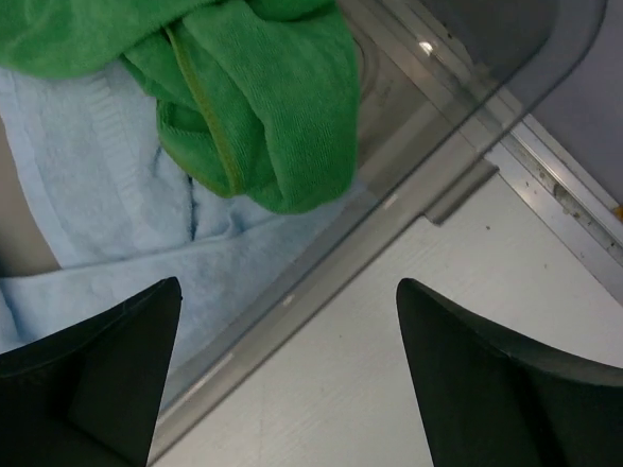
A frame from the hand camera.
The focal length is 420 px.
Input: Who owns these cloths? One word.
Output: Unknown
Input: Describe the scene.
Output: A clear plastic bin holding a green cloth and a light blue cloth sits on a pale surface. Two dark gripper fingers reach in from the bottom of the view, and a metal rail runs along the right side.
Input: Figure out whether the green towel at (252, 94) lies left or right of the hand.
Output: left
Input: What's the along-axis gap between the gripper tips and the green towel at (252, 94), in centimeters? Digits only.
Output: 8.7
Input: What's the range from the camera to the blue towel at (82, 179), in centimeters? Digits only.
Output: 27.1
Input: Is the closest approach of the TCP's axis to the tub at (390, 206) within 4.4 cm? Answer yes or no.
Output: No
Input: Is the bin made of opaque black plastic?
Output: No, the bin is clear and see-through.
